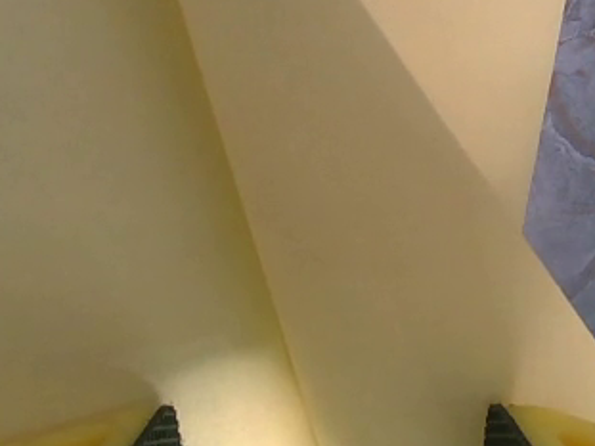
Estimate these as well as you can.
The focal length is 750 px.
Tell me the distance from the viewpoint to the spot at (125, 425). (in centimetres)
It's roughly 8.4 centimeters from the lens.
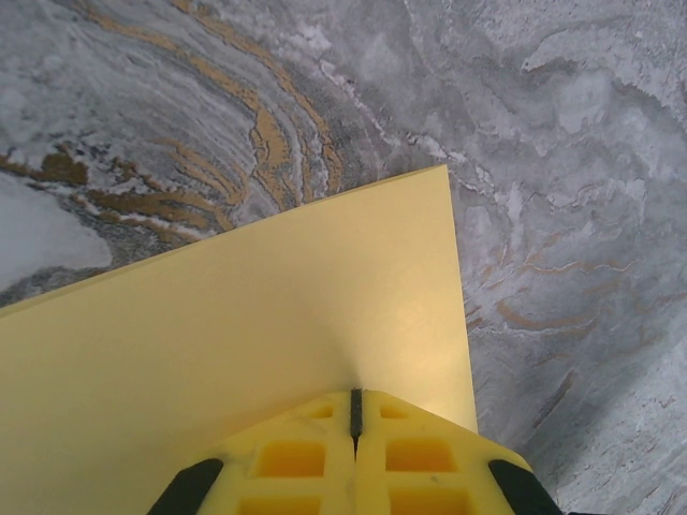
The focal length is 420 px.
Tell me the distance from the viewpoint to the spot at (398, 287). (in centimetres)
It's roughly 9.3 centimeters from the lens.
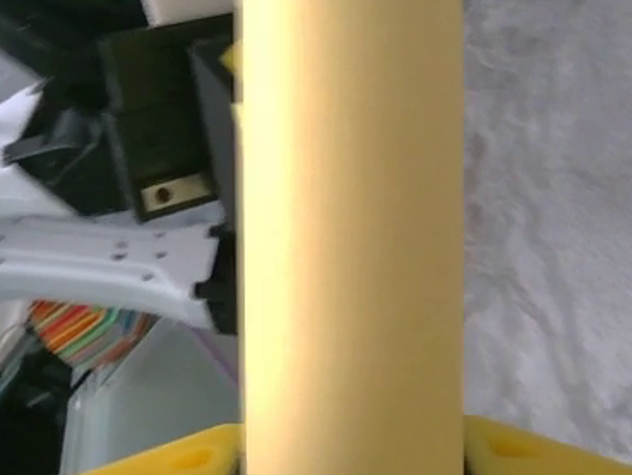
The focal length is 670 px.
Tell me the distance from the viewpoint to the spot at (113, 126). (in centimetres)
It's roughly 21.2 centimeters from the lens.
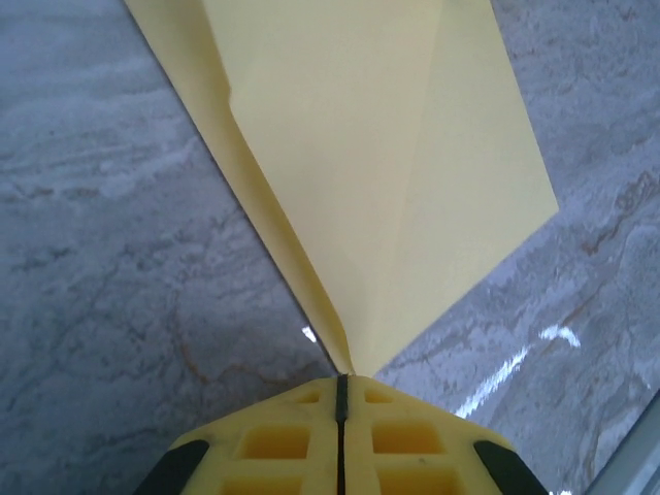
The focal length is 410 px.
Tell me the distance from the viewpoint to the spot at (461, 382). (in centimetres)
It's roughly 11.8 centimeters from the lens.
